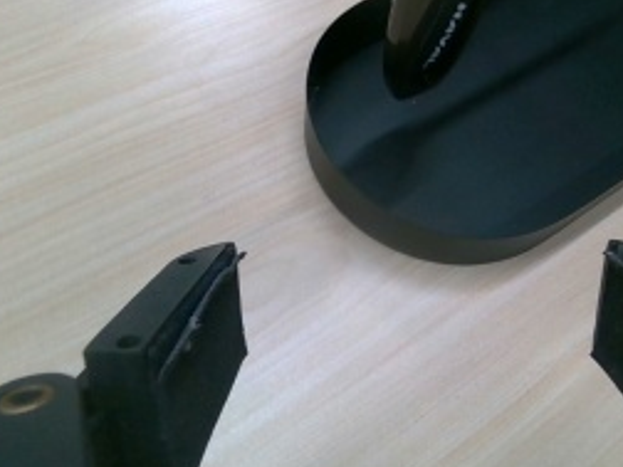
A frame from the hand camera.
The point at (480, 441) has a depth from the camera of 211 mm.
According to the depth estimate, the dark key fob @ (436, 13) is 208 mm from the camera.
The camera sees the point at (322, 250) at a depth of 247 mm.
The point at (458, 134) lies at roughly 279 mm from the camera.
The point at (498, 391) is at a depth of 220 mm.
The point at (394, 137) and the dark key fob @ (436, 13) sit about 78 mm from each other.
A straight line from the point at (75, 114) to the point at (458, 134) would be 193 mm long.
